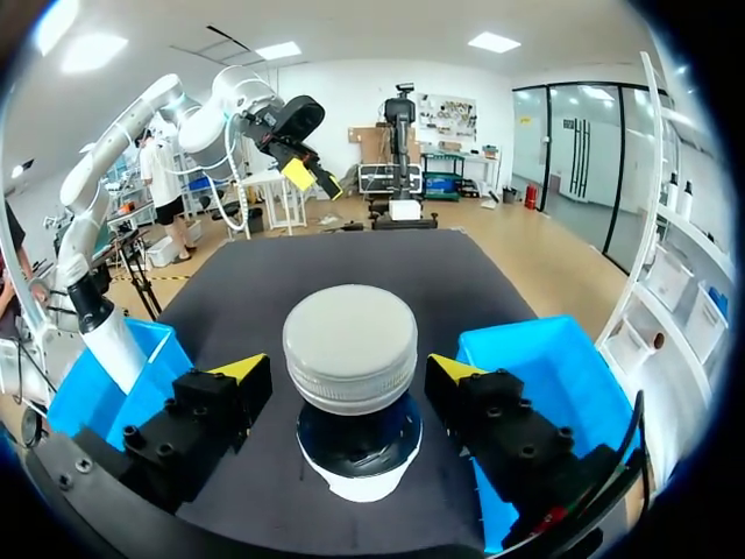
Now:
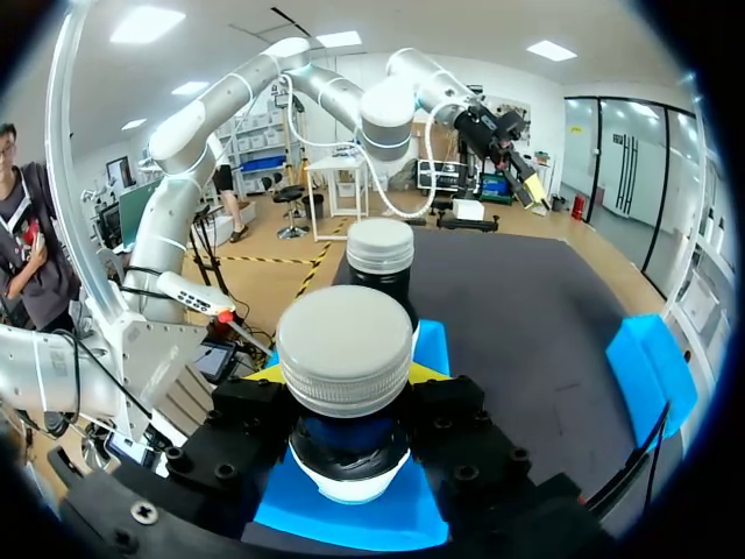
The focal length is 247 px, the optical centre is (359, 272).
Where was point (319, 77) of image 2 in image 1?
[181, 108]
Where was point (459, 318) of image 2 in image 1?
[248, 326]
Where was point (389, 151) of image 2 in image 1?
[212, 172]
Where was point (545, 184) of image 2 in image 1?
[492, 177]
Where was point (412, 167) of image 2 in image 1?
[355, 172]
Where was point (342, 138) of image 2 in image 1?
hidden
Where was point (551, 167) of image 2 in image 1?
[498, 159]
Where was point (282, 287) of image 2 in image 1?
hidden
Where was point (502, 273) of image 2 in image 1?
[333, 274]
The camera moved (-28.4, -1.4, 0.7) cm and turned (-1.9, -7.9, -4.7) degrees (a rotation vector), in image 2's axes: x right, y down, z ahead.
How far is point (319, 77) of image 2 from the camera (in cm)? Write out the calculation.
Match in image 1: (181, 108)
Lens distortion: too large to triangulate
Estimated depth ≈ 45.6 cm
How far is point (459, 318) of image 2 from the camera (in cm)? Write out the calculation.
Match in image 1: (248, 326)
Lens distortion: too large to triangulate
Estimated depth ≈ 36.1 cm
